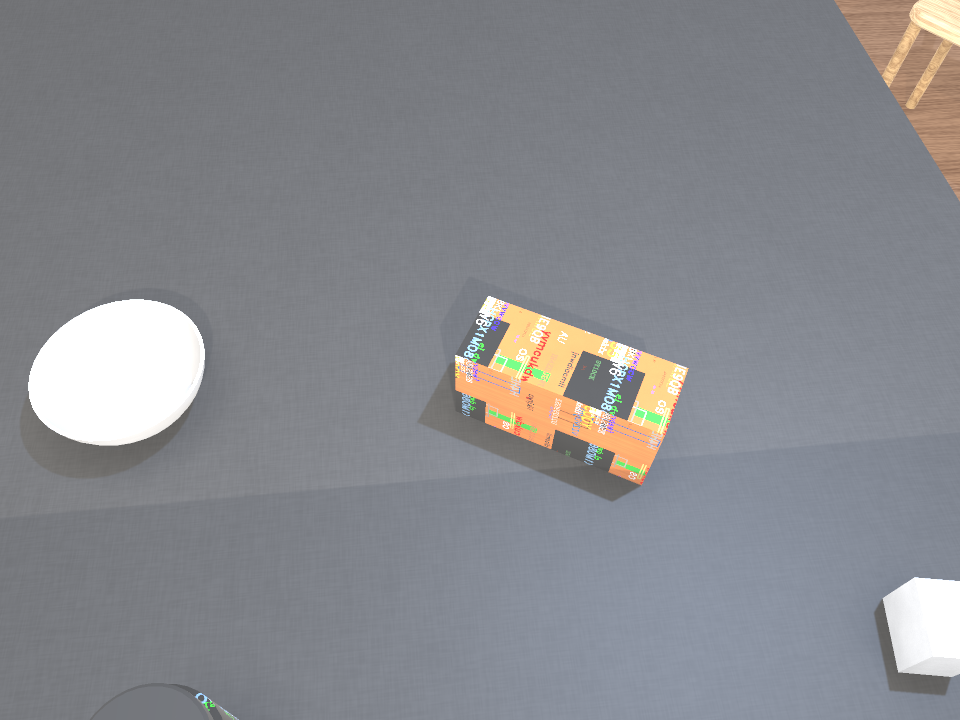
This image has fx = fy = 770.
Tell me: the box located at (x=566, y=388) or the bowl located at (x=118, y=373), which is nearer the camera? Answer: box
Tell me: the block located at (x=925, y=626) or the point at (x=484, y=403), which is nearer the camera? Answer: block located at (x=925, y=626)
Tell me: the point at (x=32, y=345) or the point at (x=930, y=632), which is nearer the camera? Answer: point at (x=930, y=632)
